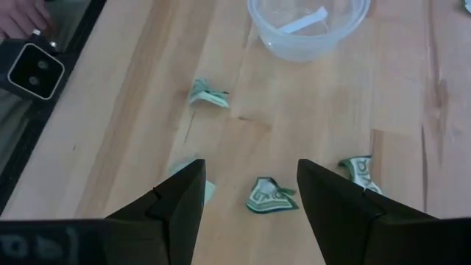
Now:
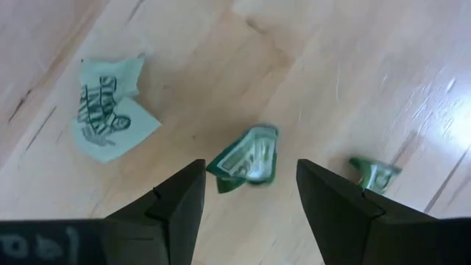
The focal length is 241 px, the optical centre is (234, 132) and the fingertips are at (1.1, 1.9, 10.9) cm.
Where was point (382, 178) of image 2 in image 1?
[360, 164]
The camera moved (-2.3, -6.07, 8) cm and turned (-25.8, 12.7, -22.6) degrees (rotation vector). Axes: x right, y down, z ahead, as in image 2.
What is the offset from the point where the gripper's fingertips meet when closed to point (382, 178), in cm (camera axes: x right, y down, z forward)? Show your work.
In image 1: (360, 164)
Lens distortion: small
With the camera's turn undone = (360, 164) rotated by (25.8, -12.7, 22.6) degrees = (300, 91)
Parallax in y = 91 − 178 = -87 px
Pixels from centre = 91 − 132 = -41 px
Depth = (focal length × move down − pixels from centre × move ahead) / parallax = (241 × (-6.07) − (-41) × 8) / (-87) = (-1462.87 − (-328)) / (-87) = -1134.87 / (-87) = 13.0 cm
Right of the camera = (x − centre x) × depth / focal length = (382 − 234) × 13.0 / 241 = 8.0 cm
Down from the camera = (y − centre y) × depth / focal length = (178 − 132) × 13.0 / 241 = 2.5 cm
Offset = (right, down, depth) − fingertips = (8.0, 2.5, 13.0) − (1.1, 1.9, 10.9) = (6.9, 0.6, 2.1) cm
Between the fingers? no
